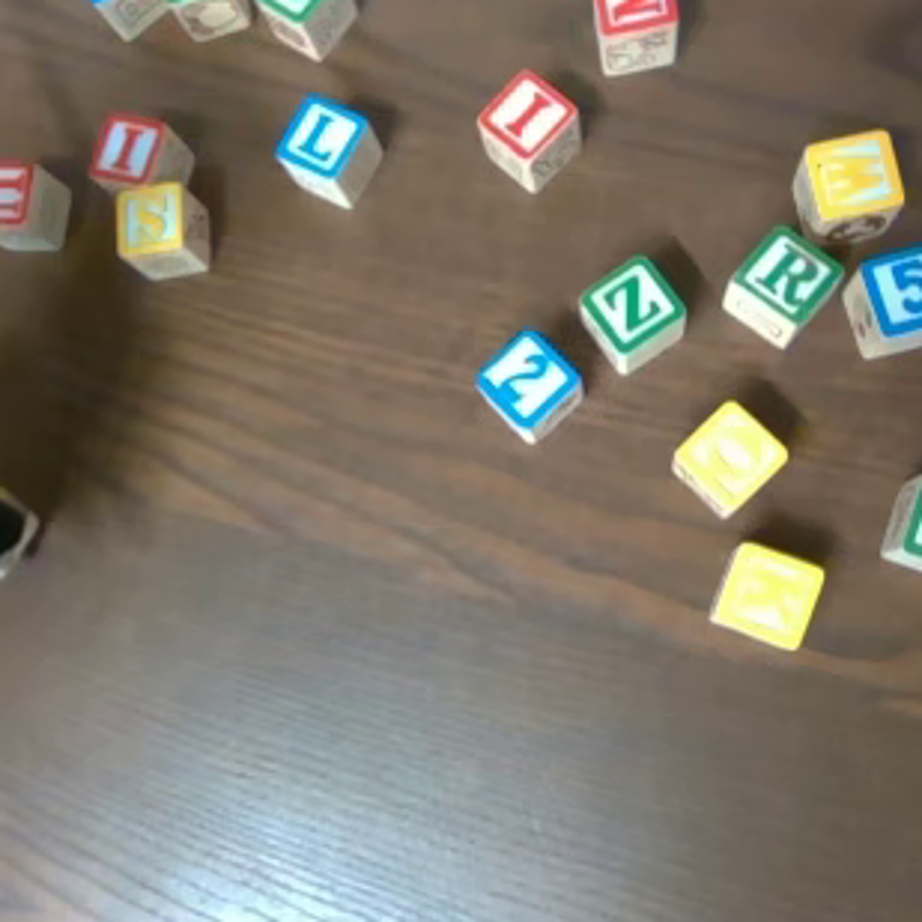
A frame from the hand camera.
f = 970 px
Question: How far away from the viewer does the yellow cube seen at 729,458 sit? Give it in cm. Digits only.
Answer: 35.1

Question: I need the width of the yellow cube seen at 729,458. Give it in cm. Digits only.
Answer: 3.3

